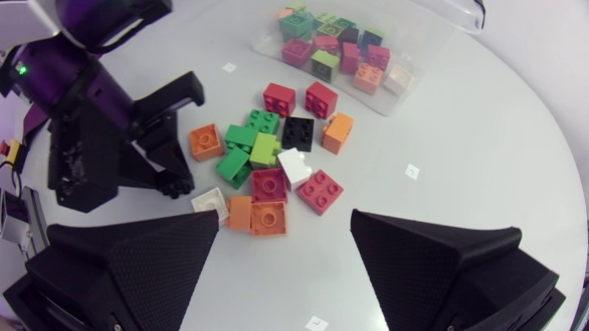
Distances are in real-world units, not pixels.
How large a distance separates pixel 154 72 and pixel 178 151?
23.1 centimetres

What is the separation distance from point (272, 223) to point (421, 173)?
0.586 ft

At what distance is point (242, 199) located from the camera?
199mm

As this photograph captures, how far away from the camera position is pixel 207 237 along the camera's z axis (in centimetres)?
9.1

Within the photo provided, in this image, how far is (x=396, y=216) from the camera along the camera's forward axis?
22.3cm

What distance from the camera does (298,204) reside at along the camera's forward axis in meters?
0.229

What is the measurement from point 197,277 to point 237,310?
5.75 inches

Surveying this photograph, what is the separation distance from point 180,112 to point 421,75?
289mm

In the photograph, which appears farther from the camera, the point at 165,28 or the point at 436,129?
the point at 165,28

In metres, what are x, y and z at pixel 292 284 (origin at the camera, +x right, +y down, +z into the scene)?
(-0.001, 0.115, 0.199)

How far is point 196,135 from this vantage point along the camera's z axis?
238 millimetres

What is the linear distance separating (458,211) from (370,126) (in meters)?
0.155

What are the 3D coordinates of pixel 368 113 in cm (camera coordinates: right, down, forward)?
(9.3, -6.4, 27.1)

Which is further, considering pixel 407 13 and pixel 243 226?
pixel 243 226

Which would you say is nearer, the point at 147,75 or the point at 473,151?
the point at 473,151

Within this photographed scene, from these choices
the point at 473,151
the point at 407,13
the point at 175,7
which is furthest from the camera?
the point at 175,7

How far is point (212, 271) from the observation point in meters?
0.203

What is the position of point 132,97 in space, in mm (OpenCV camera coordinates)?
(-262, -108, 290)

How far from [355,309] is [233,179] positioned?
7.19 inches

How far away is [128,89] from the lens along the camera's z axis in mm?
298

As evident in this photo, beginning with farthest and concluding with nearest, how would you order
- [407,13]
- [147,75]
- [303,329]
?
[147,75], [303,329], [407,13]

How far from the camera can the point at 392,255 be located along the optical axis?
0.231 feet

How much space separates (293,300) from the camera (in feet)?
0.634
